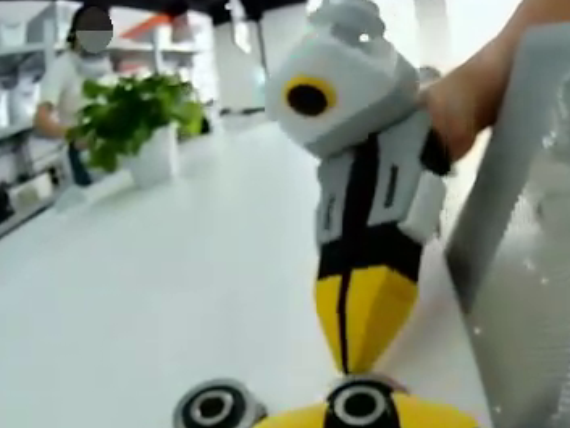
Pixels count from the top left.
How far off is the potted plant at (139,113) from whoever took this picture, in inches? The potted plant at (139,113) sits about 28.7 inches away.
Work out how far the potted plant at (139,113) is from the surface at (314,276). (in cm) 66.0 centimetres
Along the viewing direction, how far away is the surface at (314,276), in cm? Depth: 25.5 centimetres.
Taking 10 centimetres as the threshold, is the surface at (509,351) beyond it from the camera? yes
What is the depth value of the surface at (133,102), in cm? Looks like 72.1 centimetres.
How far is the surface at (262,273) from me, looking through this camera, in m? I'd estimate 0.278 metres.
